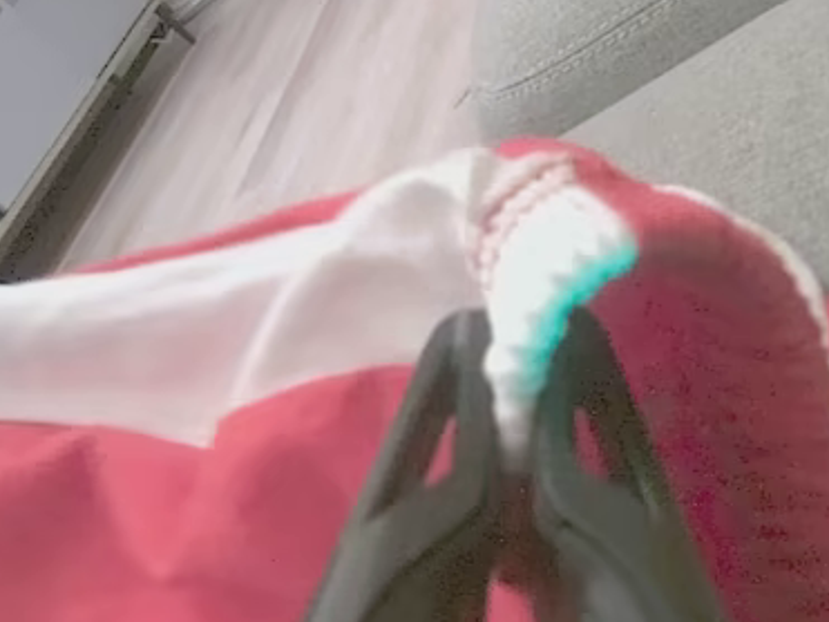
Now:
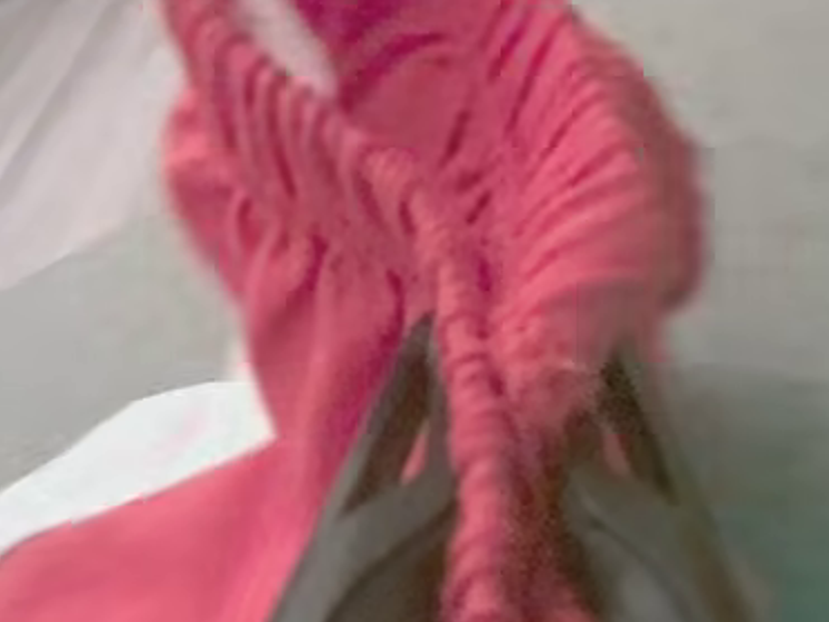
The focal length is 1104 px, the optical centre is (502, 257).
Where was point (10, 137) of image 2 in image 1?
[260, 115]
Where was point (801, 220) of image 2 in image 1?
out of view
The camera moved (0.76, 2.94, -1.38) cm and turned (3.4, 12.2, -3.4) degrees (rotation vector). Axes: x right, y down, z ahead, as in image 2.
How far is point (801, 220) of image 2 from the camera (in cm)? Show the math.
Match in image 1: out of view, so can't triangulate
Depth by eye ~ 19.7 cm
